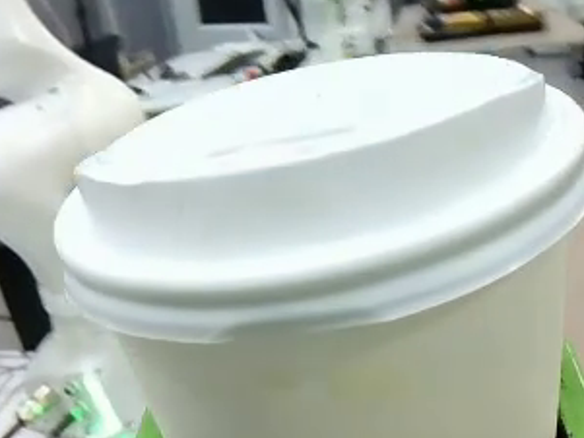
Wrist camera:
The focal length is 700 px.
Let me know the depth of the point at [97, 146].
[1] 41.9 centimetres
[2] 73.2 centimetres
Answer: [2]
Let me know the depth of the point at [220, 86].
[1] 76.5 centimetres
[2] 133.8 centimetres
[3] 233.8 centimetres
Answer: [3]
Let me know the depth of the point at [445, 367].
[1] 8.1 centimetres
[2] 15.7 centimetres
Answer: [1]
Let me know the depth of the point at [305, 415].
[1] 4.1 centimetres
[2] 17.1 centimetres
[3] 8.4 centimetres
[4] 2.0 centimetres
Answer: [3]
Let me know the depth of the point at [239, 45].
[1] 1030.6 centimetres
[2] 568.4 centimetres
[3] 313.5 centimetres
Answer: [3]
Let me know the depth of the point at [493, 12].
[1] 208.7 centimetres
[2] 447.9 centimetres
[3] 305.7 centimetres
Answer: [1]
